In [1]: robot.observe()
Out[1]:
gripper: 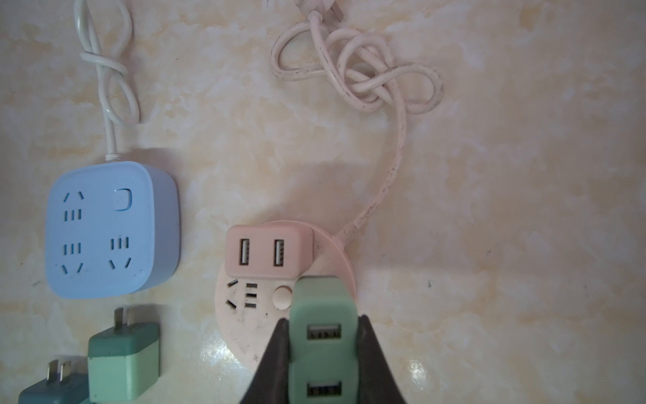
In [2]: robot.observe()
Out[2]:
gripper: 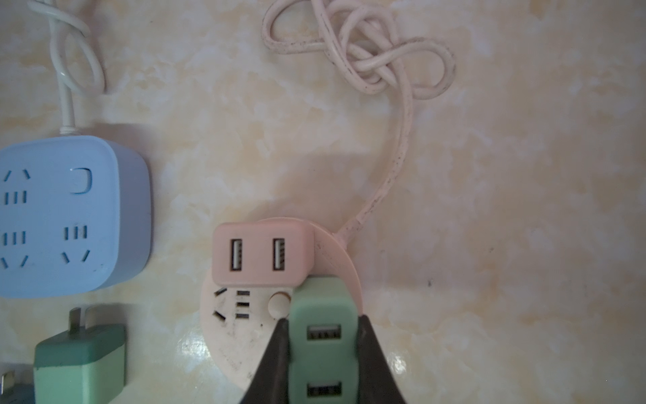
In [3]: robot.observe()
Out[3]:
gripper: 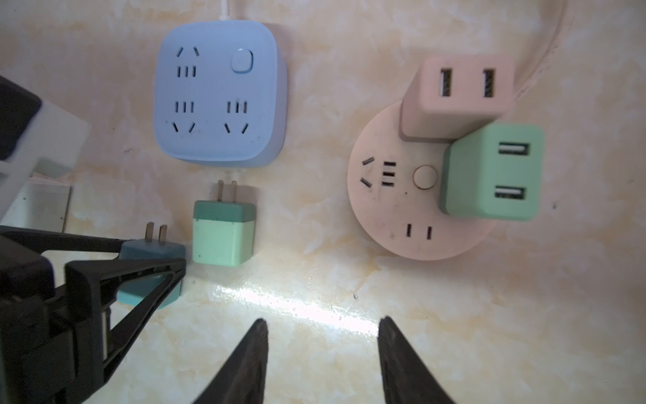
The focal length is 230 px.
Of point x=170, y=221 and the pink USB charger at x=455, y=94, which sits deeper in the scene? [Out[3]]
point x=170, y=221
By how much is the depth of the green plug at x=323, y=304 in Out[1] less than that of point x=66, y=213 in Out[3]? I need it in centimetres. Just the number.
13.6
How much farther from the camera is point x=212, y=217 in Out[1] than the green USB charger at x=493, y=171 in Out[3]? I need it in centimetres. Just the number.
9.7
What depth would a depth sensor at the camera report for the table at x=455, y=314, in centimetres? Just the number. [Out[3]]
17.0
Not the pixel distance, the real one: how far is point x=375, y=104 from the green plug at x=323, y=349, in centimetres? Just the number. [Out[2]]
15.7
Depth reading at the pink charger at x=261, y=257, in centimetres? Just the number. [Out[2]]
9.0
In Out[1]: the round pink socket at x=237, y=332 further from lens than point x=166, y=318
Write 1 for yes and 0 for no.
0
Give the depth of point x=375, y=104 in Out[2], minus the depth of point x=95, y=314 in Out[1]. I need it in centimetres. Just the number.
-3.0
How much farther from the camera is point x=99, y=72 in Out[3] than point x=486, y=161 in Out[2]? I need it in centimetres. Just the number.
5.0
